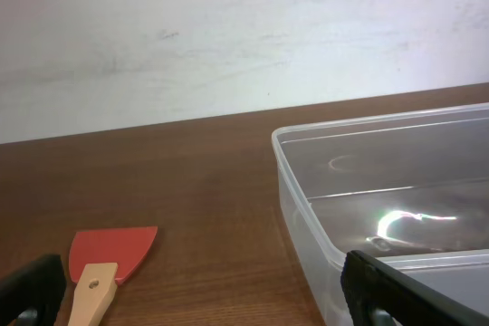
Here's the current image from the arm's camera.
the scraper/the container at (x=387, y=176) closer to jaws ... the scraper
the screwed cream handle left/right of gripper ... left
tool tip to the screwed cream handle along axis ... 12.4 centimeters
